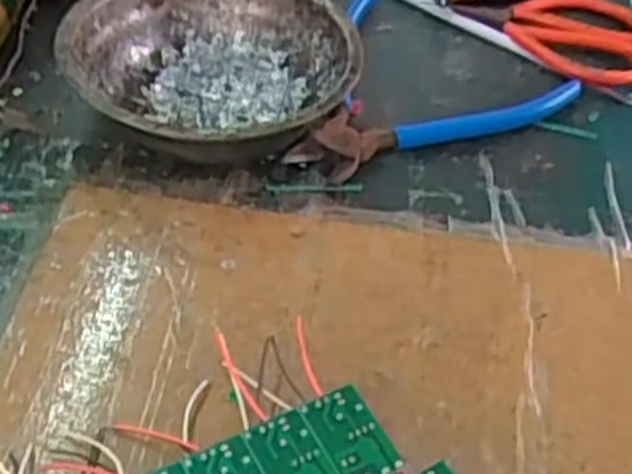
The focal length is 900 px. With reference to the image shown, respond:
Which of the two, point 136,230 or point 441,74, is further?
point 441,74

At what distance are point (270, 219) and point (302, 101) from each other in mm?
76

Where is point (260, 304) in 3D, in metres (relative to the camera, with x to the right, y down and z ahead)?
(-0.021, 0.026, 0.346)

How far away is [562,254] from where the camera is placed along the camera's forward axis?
376 millimetres

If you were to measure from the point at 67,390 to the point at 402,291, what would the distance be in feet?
0.431

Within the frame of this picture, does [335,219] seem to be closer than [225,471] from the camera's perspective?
No

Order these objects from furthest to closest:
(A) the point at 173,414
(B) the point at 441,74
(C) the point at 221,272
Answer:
(B) the point at 441,74, (C) the point at 221,272, (A) the point at 173,414

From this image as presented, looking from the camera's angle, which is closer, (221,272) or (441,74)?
(221,272)

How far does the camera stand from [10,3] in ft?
1.420

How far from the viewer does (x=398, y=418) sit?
314mm

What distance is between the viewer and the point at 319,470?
0.277m

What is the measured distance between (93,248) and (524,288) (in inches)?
6.78

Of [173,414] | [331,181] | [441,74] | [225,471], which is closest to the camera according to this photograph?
[225,471]

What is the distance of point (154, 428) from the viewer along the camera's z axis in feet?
0.995

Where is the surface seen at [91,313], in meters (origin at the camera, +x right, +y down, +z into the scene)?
(-0.083, 0.029, 0.338)

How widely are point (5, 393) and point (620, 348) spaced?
8.94 inches

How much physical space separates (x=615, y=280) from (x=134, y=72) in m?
0.240

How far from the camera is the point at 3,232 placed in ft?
1.214

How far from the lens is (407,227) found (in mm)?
385

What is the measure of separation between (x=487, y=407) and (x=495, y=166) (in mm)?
137

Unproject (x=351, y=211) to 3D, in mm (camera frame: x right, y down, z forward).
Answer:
(16, -11, 389)

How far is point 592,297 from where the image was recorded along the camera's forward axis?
0.360 metres

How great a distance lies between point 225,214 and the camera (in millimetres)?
382
